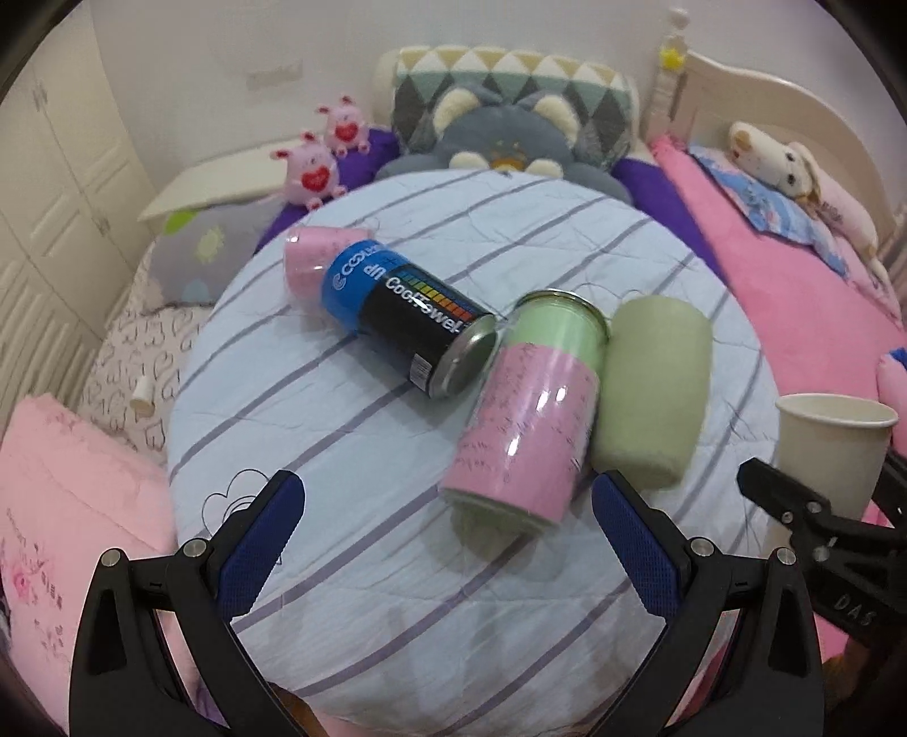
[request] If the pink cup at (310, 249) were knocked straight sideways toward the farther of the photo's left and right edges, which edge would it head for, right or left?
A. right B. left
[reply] A
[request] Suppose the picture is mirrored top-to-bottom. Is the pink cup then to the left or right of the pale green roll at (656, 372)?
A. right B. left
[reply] B
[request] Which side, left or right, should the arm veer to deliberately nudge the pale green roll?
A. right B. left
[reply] A
